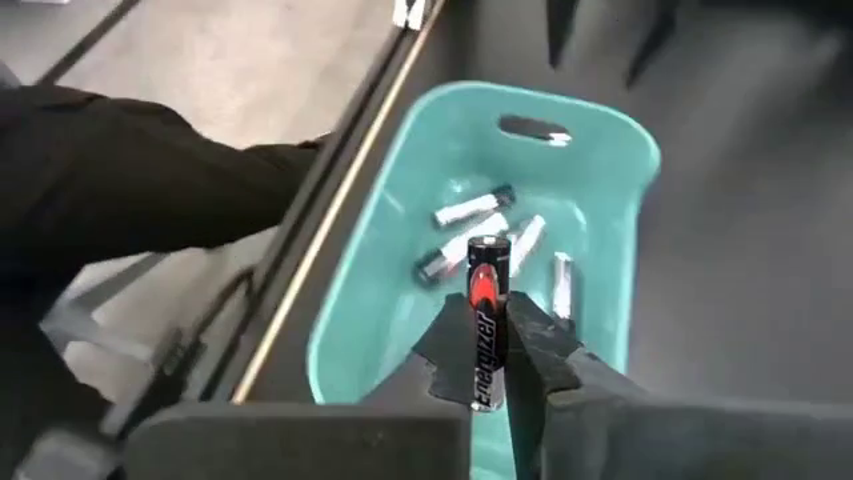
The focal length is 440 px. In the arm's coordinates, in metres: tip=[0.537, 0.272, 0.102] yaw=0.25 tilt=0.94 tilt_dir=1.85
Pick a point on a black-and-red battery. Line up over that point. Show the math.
Black-and-red battery: at (485, 320)
Where the gripper would land: (474, 316)
Error right in the image ~ 0.001 m
Error up in the image ~ -0.008 m
Image right, in the arm's axes = (cos(yaw), sin(yaw)) = (cos(0.25), sin(0.25)) = (0.969, 0.247)
Image up, in the arm's axes = (-sin(yaw), cos(yaw)) = (-0.247, 0.969)
Move = error right * image right + error up * image up = 0.001 * (0.969, 0.247) + (-0.008) * (-0.247, 0.969) = (0.003, -0.008) m
Goal = tip + move = (0.537, 0.272) + (0.003, -0.008) = (0.540, 0.264) m
Length of the move = sqrt(0.003**2 + (-0.008)**2) = 0.009 m
Lined up before the move (within 0.02 m)? 0.009 < 0.02, so yes
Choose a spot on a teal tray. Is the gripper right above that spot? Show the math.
Teal tray: at (399, 212)
Where the gripper would land: (474, 316)
Error right in the image ~ -0.027 m
Error up in the image ~ 0.068 m
Image right, in the arm's axes = (cos(yaw), sin(yaw)) = (cos(0.25), sin(0.25)) = (0.969, 0.247)
Image up, in the arm's axes = (-sin(yaw), cos(yaw)) = (-0.247, 0.969)
Move = error right * image right + error up * image up = -0.027 * (0.969, 0.247) + 0.068 * (-0.247, 0.969) = (-0.043, 0.059) m
Goal = tip + move = (0.537, 0.272) + (-0.043, 0.059) = (0.494, 0.331) m
Length of the move = sqrt((-0.043)**2 + 0.059**2) = 0.073 m
Lined up (within 0.02 m)? 0.073 >= 0.02, so no
